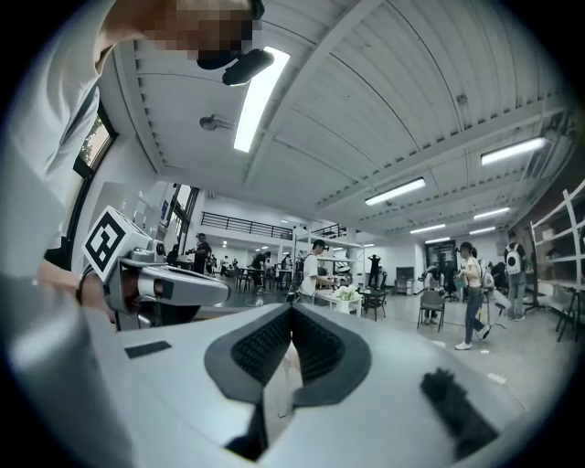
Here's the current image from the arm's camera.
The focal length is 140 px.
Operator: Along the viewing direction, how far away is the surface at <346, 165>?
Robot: 216.9 centimetres.
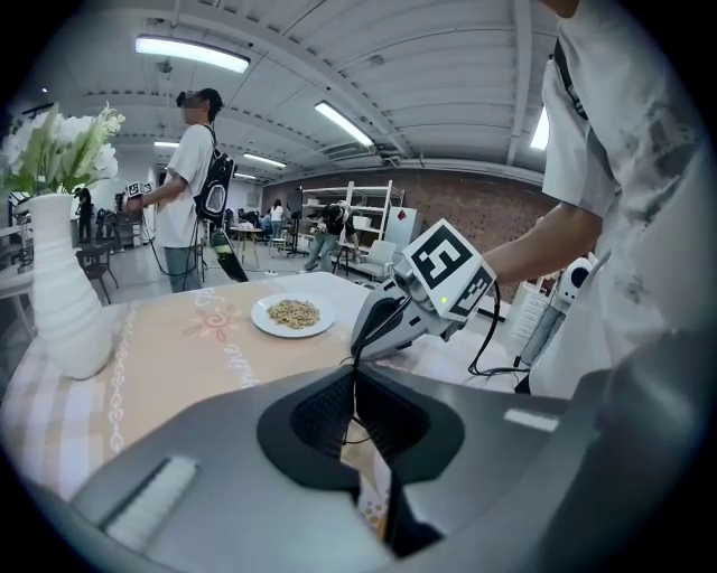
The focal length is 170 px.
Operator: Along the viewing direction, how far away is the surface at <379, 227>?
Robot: 357.4 centimetres.
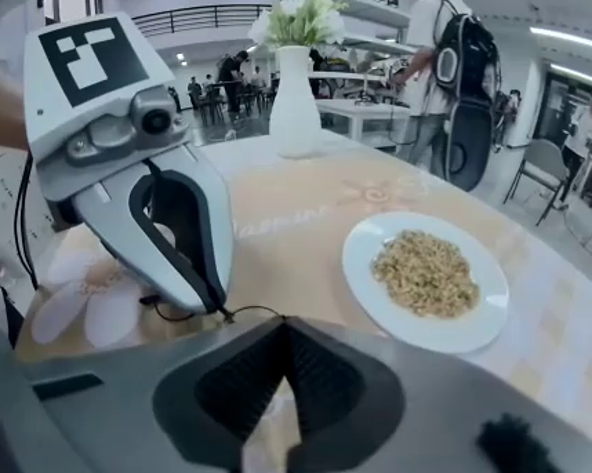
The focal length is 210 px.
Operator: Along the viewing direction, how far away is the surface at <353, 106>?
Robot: 133.6 centimetres.
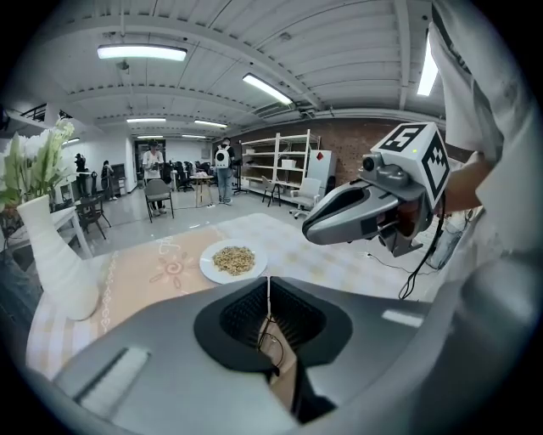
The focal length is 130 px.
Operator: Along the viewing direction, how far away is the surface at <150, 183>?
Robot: 174.7 centimetres.
